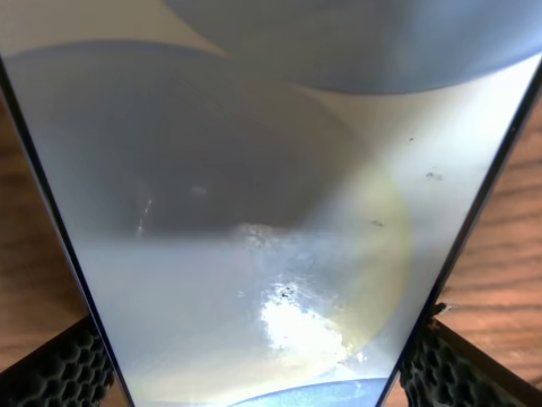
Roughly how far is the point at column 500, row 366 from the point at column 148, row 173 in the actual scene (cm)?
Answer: about 7.2 centimeters
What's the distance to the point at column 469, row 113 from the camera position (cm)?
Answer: about 6.0 centimeters
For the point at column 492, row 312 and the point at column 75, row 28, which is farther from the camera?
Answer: the point at column 492, row 312
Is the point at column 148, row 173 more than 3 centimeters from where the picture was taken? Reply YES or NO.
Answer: YES
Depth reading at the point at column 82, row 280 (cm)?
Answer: about 7.6 centimeters
